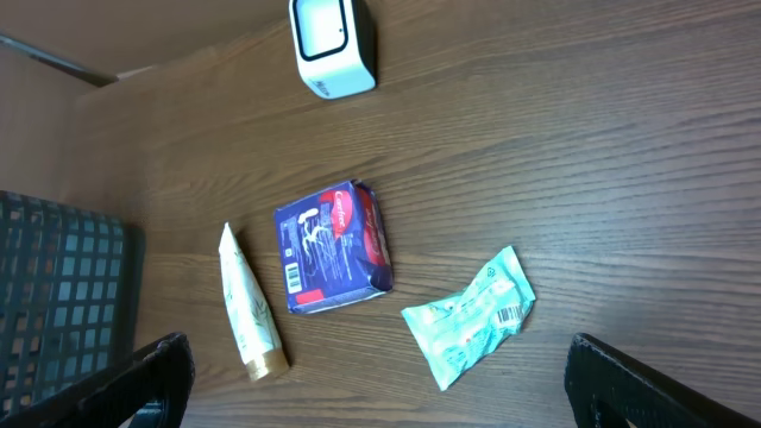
Q: Along the horizontal axis of the image, is the green packet left or right of the purple pack?
A: right
Q: is the white tube right of my fingertips? Write 1 for yes and 0 for no.
A: 0
Q: To get to the purple pack, does the green packet need to travel up or down in the frame?
A: up
Q: What should the robot do to move the white barcode at x=291, y=268 to where the white tube at x=259, y=346 is? Give the distances along the camera's left/right, up/down and forward/back. (Unit: cm) Count left and up and forward as positive.
A: (4.4, -9.9, 2.1)
Q: Is 60 cm forward too short, in the sense that the gripper's fingertips would stop short of the purple pack? Write 1 for yes and 0 for no.
A: 0
